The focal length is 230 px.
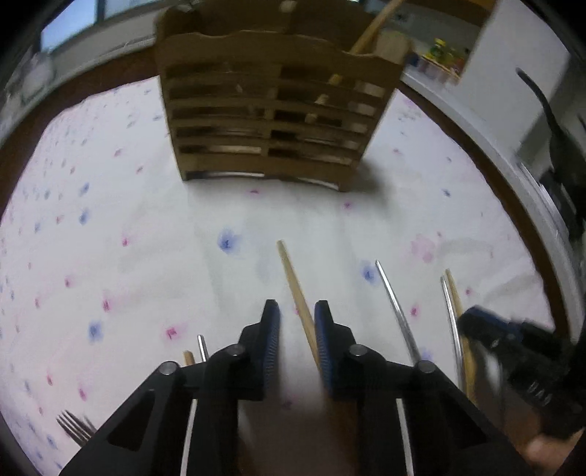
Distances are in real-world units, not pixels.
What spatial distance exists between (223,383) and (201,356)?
0.145 ft

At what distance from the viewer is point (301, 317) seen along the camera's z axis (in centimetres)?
11.3

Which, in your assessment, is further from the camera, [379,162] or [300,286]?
[379,162]

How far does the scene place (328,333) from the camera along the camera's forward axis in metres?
0.091

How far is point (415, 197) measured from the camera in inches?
6.96

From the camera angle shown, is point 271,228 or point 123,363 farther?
point 271,228

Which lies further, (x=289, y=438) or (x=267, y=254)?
(x=267, y=254)

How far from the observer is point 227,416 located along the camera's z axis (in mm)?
45

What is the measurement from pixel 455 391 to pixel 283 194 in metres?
0.145

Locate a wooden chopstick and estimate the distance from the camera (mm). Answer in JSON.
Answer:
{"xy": [293, 278], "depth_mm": 122}

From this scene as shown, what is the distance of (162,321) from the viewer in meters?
0.096

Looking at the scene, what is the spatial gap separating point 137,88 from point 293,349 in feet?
1.348

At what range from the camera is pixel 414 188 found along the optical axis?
0.601ft

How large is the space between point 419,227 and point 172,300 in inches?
6.98

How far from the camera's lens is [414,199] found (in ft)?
0.574

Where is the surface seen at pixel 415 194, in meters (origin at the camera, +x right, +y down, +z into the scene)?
(0.107, -0.050, 0.179)

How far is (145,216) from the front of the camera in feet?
0.405

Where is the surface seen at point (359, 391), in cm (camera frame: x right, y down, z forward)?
(2.1, 4.7, 6.2)
